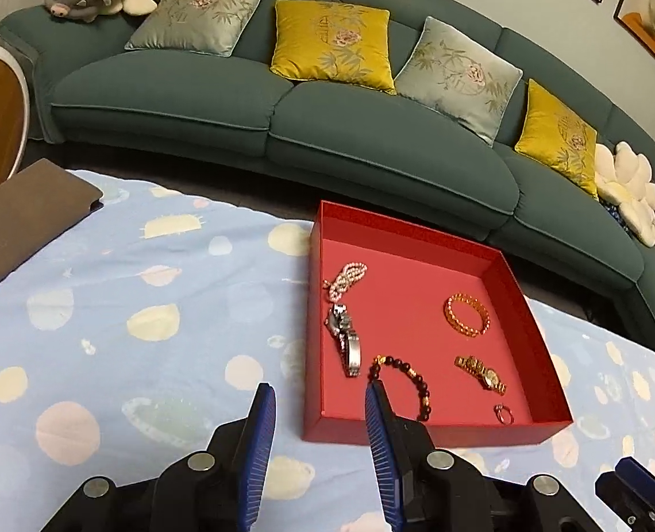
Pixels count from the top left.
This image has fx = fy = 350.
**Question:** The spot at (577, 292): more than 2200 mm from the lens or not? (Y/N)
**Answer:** N.

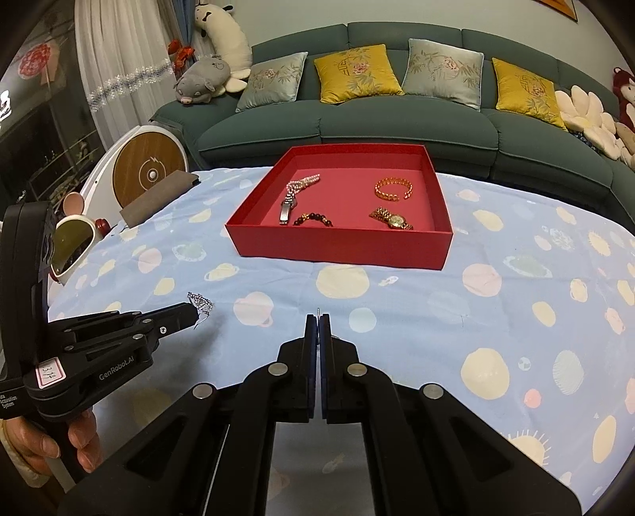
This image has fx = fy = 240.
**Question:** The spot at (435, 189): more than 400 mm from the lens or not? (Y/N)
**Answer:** N.

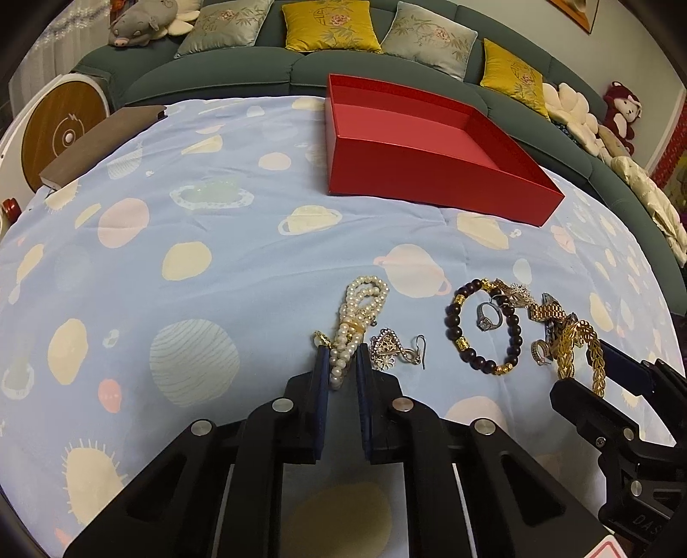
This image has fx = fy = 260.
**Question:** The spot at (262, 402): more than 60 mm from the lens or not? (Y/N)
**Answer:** Y.

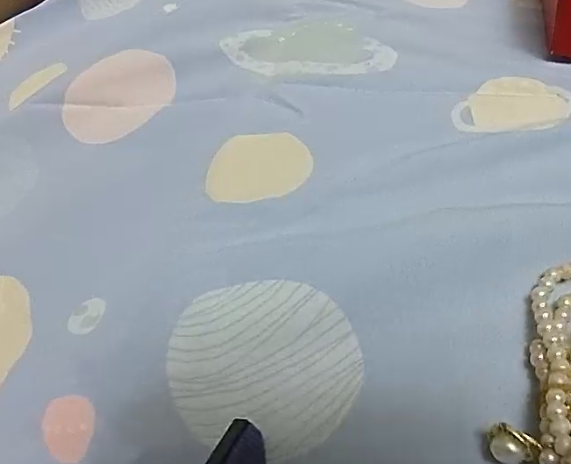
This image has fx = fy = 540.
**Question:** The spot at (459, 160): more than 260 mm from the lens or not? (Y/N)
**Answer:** N.

